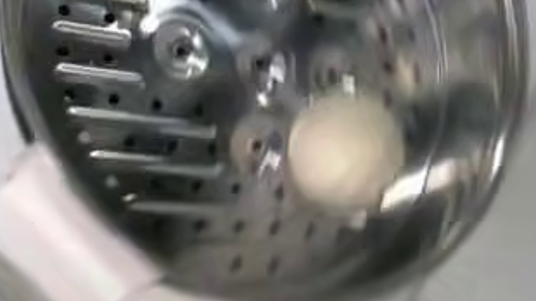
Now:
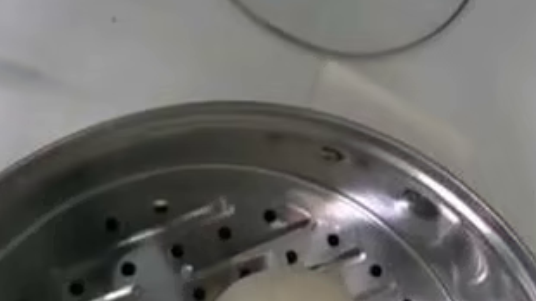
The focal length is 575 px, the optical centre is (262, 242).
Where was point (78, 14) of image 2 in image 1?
out of view
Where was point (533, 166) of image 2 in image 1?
hidden
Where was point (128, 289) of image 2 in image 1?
out of view
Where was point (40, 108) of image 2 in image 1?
out of view
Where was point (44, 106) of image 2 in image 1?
out of view
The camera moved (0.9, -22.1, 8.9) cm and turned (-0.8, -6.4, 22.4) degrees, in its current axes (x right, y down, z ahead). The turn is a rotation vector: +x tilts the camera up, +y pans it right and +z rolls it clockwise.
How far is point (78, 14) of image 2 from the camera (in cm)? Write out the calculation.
Same point in image 1: out of view, so can't triangulate
Estimated depth ≈ 42.9 cm
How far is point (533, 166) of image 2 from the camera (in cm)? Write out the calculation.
Same point in image 1: hidden, so can't triangulate
Estimated depth ≈ 51.4 cm
